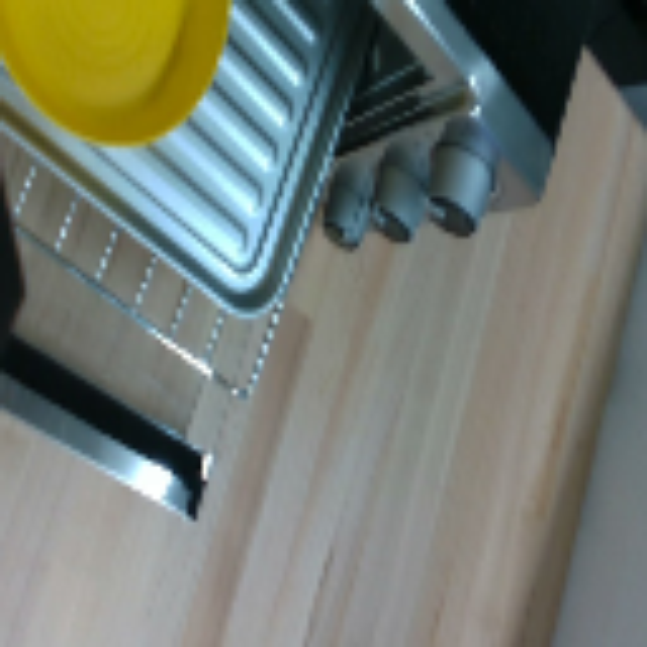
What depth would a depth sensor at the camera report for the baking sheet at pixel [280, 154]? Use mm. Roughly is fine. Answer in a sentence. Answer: In camera coordinates, the baking sheet at pixel [280, 154] has a depth of 384 mm.
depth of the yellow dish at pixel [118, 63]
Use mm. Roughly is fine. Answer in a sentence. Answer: The depth at the yellow dish at pixel [118, 63] is 327 mm.
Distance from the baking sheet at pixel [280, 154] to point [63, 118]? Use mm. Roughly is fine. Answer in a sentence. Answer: The actual distance between point [63, 118] and the baking sheet at pixel [280, 154] is close to 132 mm.
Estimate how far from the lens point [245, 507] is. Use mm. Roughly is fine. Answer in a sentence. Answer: Relative to the camera, point [245, 507] sits at a depth of 477 mm.
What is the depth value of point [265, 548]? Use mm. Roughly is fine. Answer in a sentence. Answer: Relative to the camera, point [265, 548] sits at a depth of 486 mm.
